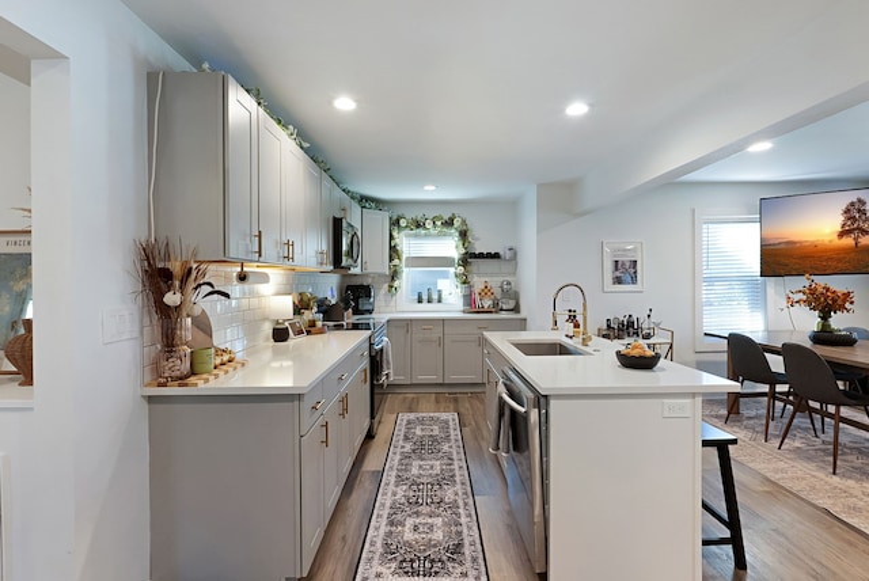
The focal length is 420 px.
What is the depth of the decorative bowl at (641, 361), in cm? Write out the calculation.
Endpoints: (615, 355), (660, 358)
Physical size: about 21.9 cm
Apparent size = sqrt((660 - 615)^2 + (358 - 355)^2) = 45 px
Depth = focal length * physical size / apparent size = 420 * 21.9 / 45 = 204.4 cm
